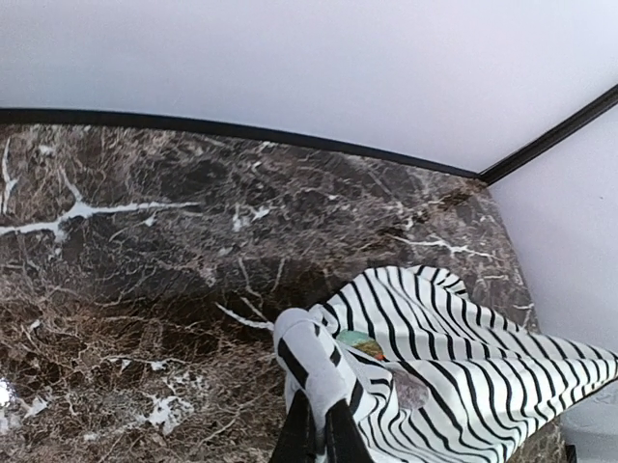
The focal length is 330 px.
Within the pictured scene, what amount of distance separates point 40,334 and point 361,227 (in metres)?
0.328

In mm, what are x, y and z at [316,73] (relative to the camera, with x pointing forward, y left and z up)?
(316, -12, 161)

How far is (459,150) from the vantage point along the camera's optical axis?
0.564 meters

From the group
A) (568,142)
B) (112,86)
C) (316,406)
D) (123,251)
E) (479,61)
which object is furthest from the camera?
(568,142)

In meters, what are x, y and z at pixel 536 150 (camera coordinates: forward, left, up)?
(0.606, -0.524, 0.178)

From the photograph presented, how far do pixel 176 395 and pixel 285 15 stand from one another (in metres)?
0.310

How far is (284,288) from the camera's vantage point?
287mm

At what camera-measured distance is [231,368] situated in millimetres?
232

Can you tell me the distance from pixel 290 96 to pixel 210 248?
185 mm

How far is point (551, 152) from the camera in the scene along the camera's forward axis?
23.34 inches

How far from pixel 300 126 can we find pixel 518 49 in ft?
1.018

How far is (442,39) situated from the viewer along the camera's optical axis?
0.981 ft

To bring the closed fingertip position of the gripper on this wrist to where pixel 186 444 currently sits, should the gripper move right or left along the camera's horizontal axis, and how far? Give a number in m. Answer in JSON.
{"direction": "left", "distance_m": 0.085}

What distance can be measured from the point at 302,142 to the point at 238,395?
281 mm

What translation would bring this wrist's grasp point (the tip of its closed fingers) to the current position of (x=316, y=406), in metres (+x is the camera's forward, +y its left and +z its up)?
(-0.018, -0.001, 0.010)

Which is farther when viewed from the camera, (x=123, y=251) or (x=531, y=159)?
(x=531, y=159)

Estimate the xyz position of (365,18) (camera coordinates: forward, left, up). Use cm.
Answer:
(26.0, -5.7, 19.5)

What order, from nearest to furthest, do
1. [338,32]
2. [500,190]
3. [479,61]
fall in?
[338,32] → [479,61] → [500,190]

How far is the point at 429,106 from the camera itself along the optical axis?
41.4 centimetres

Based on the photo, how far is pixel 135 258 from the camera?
22.7cm

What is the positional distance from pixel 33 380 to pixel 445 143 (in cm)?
61.3

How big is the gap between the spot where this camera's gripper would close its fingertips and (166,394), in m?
0.157

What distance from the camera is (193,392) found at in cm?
21.0

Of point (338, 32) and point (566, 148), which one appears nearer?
point (338, 32)

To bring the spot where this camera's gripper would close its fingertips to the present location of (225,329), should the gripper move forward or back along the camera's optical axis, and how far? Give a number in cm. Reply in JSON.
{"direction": "forward", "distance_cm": 15.1}

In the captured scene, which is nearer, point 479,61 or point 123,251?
point 123,251

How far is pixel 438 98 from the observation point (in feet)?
1.318
